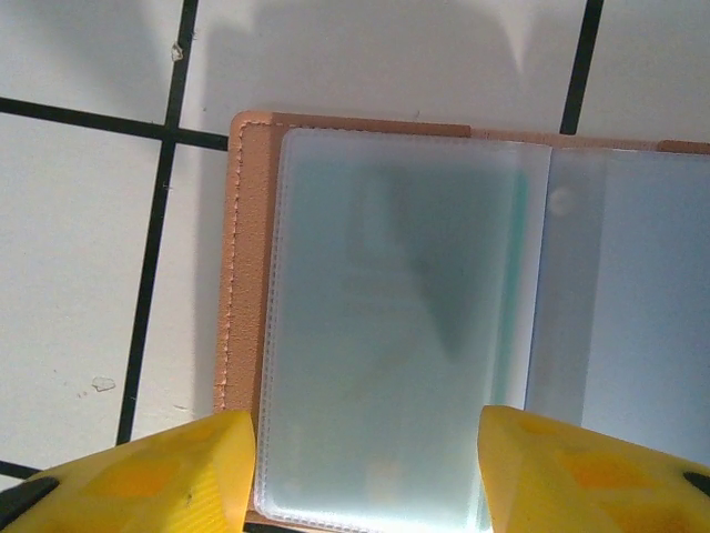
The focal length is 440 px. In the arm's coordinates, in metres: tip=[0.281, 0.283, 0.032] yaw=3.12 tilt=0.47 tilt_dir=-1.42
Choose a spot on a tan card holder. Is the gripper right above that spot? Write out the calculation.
Tan card holder: pixel (388, 334)
Going straight down, the gripper lands at: (368, 413)
Offset right in the image ≈ 0.006 m
Offset up in the image ≈ 0.019 m
Image right, in the arm's axes = (cos(yaw), sin(yaw)) = (cos(3.12), sin(3.12)) = (-1.000, 0.022)
Image up, in the arm's axes = (-sin(yaw), cos(yaw)) = (-0.022, -1.000)
Move = offset right × image right + offset up × image up = 0.006 × (-1.000, 0.022) + 0.019 × (-0.022, -1.000) = (-0.006, -0.019) m
Target = tip + move = (0.281, 0.283) + (-0.006, -0.019) = (0.275, 0.264) m
Length of the move = √((-0.006)² + (-0.019)²) = 0.01992 m
Lined up (within 0.02 m)? 0.01992 < 0.02, so yes
